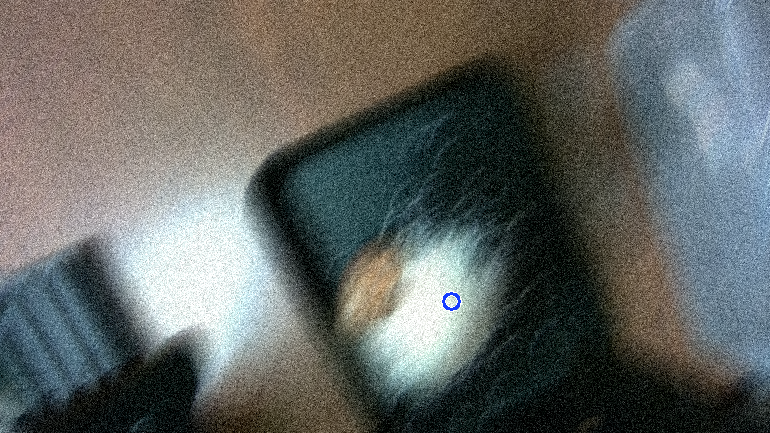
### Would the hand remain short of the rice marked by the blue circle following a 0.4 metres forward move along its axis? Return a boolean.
False

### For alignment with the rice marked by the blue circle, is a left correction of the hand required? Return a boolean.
False

